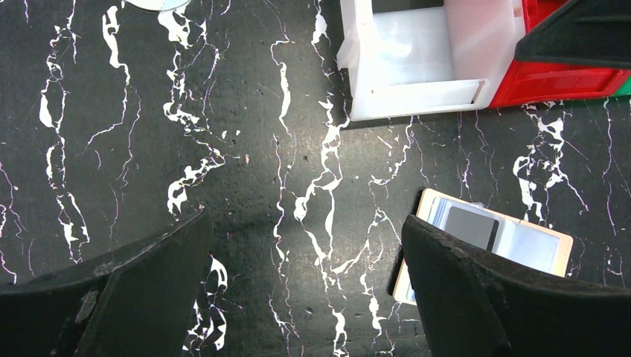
How far in front of the tool tip does the dark grey credit card at [471, 227] sit along the tool axis, ignoring sideways offset?
a. 2 centimetres
b. 4 centimetres
c. 1 centimetre
d. 7 centimetres
d. 7 centimetres
What's the sideways correction so the jaws line up with the dark grey credit card at [471, 227]?
a. left: 15 centimetres
b. right: 15 centimetres
b. right: 15 centimetres
